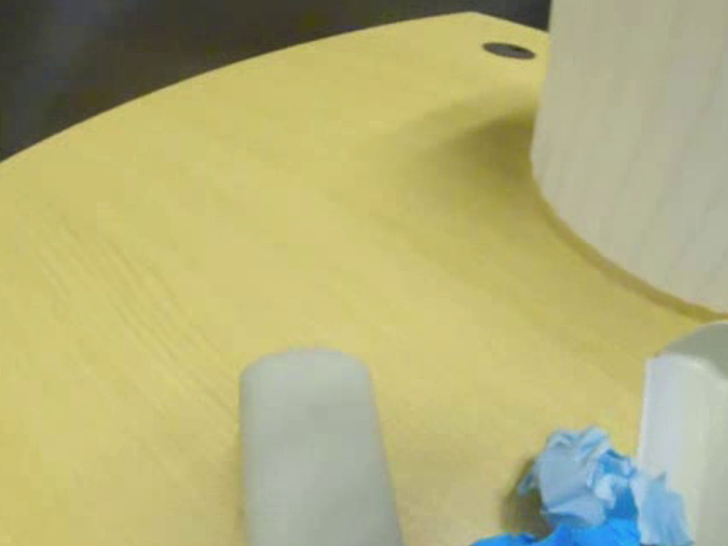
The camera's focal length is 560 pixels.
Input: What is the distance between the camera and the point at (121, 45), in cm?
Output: 35.5cm
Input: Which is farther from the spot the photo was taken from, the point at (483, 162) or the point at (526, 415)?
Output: The point at (483, 162)
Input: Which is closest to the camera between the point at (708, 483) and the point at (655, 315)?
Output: The point at (708, 483)
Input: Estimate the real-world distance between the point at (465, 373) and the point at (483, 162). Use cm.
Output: 17.3cm
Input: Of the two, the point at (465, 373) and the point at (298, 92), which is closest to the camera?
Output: The point at (465, 373)
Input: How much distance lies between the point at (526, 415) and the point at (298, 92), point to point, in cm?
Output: 32.0cm
